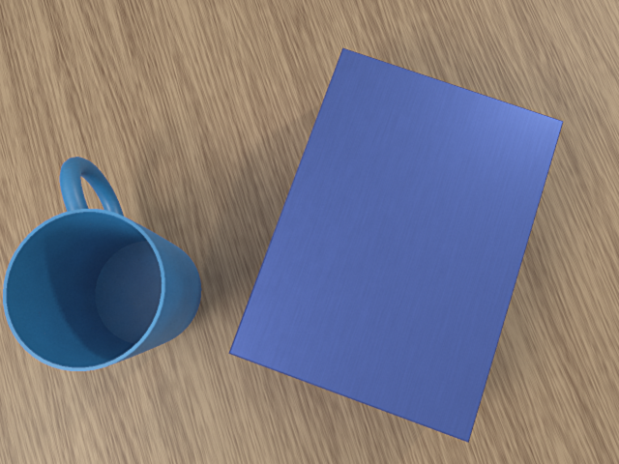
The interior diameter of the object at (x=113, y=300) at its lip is 2.9 in.
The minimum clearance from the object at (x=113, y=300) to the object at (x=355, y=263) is 1.3 in.
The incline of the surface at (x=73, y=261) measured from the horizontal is 88 degrees.
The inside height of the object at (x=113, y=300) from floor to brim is 3.4 in.
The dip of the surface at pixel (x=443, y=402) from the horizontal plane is 0 degrees.
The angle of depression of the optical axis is 82 degrees.
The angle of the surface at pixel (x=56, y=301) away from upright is 2 degrees.
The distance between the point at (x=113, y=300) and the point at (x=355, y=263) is 6.4 in.
